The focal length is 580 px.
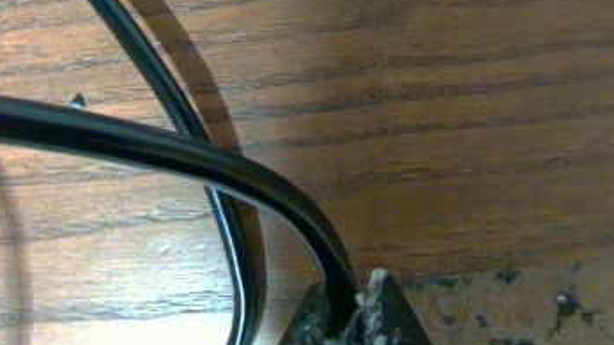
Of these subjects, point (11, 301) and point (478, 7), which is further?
point (11, 301)

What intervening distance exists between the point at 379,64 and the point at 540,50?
0.028m

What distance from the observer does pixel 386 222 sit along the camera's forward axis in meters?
0.105

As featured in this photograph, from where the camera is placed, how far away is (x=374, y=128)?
10.3 centimetres

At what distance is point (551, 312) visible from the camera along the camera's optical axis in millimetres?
103

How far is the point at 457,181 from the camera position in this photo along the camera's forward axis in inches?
4.04

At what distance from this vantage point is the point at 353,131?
0.104m

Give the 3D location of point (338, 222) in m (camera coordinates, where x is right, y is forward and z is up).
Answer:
(0.006, 0.106, -0.009)

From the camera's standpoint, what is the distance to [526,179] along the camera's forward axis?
0.101 metres

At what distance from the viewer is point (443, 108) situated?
0.101 meters

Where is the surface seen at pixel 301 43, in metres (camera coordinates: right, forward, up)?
(-0.001, 0.103, 0.024)

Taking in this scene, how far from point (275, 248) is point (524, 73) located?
5.5 centimetres

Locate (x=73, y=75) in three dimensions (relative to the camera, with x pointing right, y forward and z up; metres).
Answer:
(-0.044, 0.111, 0.019)

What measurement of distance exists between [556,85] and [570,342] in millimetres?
47

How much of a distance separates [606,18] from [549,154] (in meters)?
0.026

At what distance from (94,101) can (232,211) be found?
0.112 ft

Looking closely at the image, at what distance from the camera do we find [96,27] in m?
0.109

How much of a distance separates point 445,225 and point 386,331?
32 mm

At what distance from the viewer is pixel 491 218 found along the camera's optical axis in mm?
103
